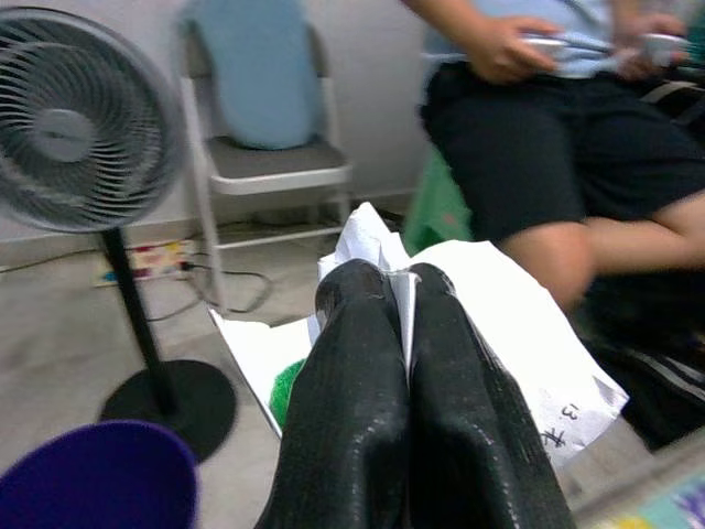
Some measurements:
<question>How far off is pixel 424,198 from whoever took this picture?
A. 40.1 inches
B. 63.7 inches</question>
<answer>A</answer>
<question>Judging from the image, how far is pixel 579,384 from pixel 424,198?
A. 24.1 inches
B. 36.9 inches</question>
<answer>B</answer>
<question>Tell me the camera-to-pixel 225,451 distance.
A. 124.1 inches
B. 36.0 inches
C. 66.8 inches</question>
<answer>B</answer>
